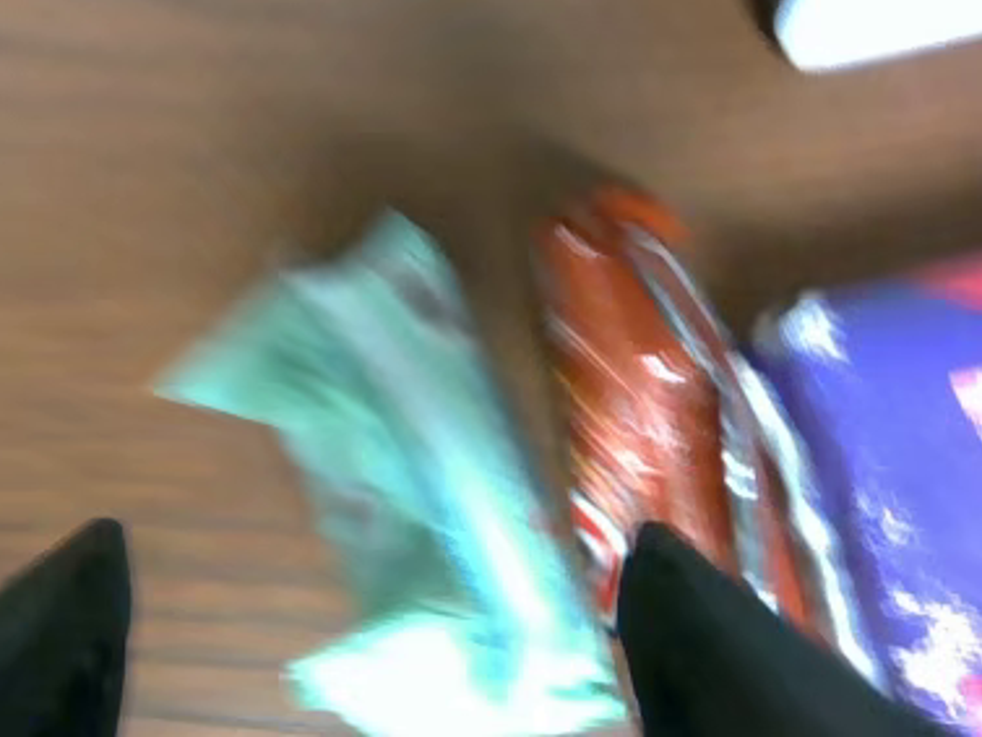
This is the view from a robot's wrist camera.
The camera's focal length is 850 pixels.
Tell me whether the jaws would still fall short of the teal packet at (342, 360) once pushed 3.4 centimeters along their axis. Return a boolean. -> true
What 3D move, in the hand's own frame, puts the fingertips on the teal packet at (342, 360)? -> left 0.5 centimeters / down 2.1 centimeters / forward 7.8 centimeters
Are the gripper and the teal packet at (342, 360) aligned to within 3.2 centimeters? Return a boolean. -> true
